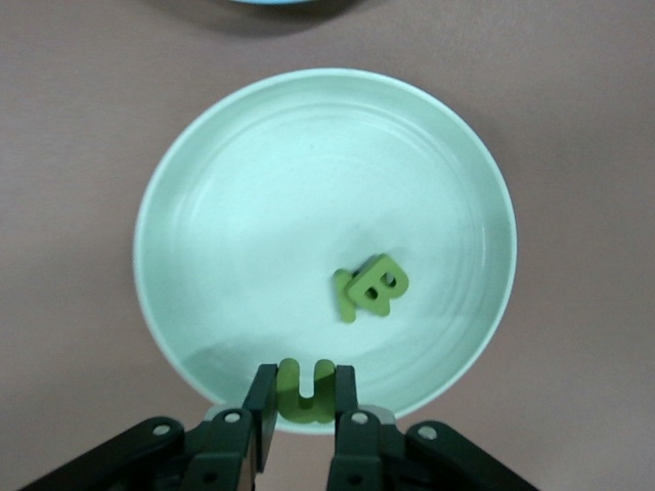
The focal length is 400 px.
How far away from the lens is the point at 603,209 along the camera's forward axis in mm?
238

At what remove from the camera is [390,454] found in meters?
0.108

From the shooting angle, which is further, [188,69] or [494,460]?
[188,69]

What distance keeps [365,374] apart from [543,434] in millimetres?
145

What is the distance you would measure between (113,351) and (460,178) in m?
0.227

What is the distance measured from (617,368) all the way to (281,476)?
0.795 ft

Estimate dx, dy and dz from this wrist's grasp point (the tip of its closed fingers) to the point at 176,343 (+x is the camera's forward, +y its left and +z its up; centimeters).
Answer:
(5.0, 7.3, 1.2)

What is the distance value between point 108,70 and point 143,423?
174mm

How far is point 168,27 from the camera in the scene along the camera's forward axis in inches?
7.64

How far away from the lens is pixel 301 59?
0.203 metres

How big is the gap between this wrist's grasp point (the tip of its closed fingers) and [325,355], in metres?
0.082

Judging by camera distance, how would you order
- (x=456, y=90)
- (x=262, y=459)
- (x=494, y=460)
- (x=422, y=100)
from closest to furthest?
(x=494, y=460) < (x=262, y=459) < (x=422, y=100) < (x=456, y=90)

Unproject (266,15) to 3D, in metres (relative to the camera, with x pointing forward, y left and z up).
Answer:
(0.196, 0.032, 0.117)

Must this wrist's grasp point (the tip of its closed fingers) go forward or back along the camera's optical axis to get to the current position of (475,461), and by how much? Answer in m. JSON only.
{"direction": "back", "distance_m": 0.067}

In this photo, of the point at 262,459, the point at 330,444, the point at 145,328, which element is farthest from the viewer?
the point at 330,444

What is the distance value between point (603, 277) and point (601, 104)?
10.6 centimetres

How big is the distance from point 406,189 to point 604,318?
0.534 ft

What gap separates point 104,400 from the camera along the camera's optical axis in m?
0.247

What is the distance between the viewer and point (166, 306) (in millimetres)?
212

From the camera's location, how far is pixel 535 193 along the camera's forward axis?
23.2 cm

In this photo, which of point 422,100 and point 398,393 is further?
point 398,393

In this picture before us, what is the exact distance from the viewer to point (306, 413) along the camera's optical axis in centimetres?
14.6

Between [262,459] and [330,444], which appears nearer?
[262,459]

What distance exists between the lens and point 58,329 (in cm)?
23.2

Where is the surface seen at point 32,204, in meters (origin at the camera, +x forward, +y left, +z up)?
(0.212, 0.161, 0.025)

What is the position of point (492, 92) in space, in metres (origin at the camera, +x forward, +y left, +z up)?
(0.214, -0.088, 0.086)

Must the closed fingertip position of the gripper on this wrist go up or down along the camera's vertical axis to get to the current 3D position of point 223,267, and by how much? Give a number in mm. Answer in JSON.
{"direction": "up", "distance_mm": 52}
